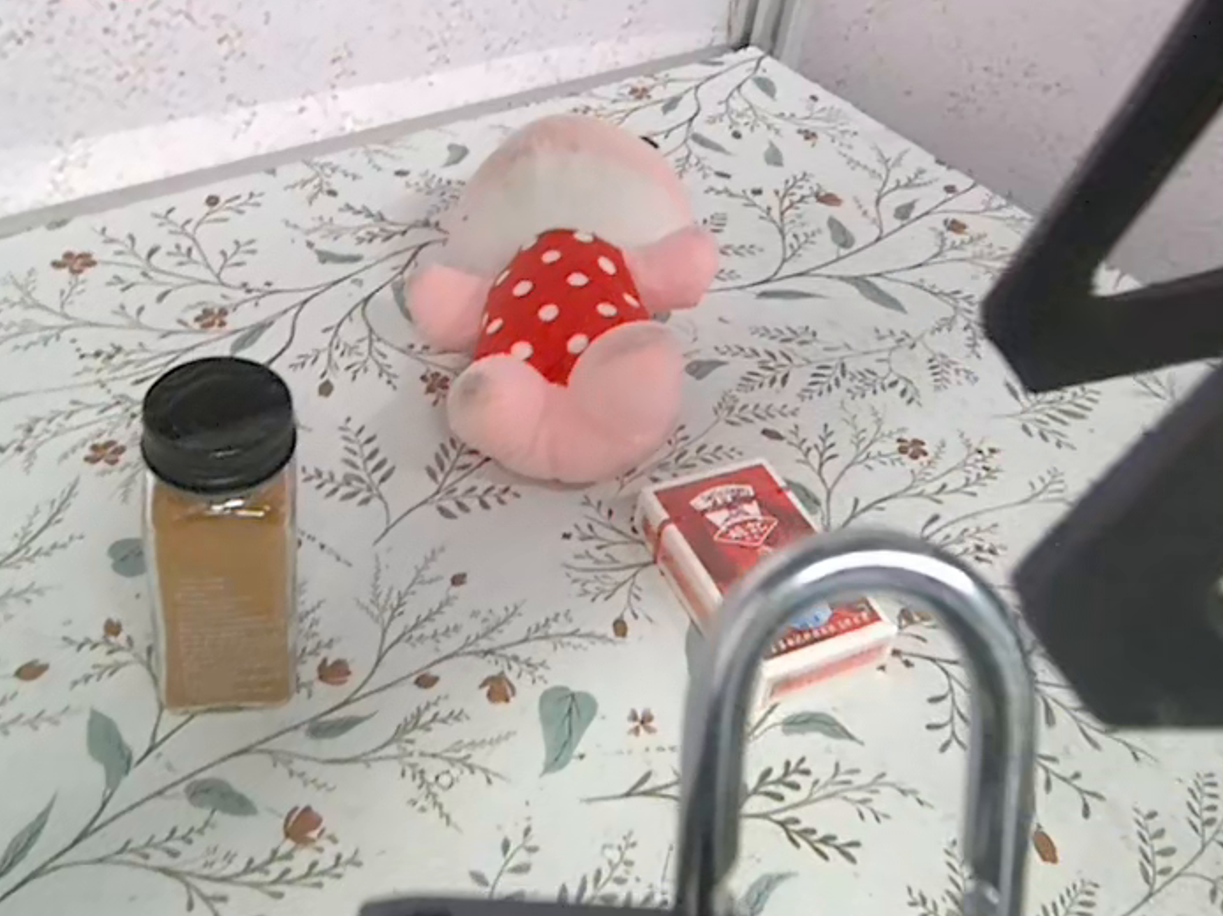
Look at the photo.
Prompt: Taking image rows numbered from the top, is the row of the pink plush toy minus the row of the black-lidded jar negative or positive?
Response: Negative

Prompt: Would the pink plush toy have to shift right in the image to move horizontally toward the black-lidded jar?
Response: No

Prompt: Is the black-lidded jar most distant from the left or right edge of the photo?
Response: Right

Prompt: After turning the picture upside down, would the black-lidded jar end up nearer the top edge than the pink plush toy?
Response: Yes

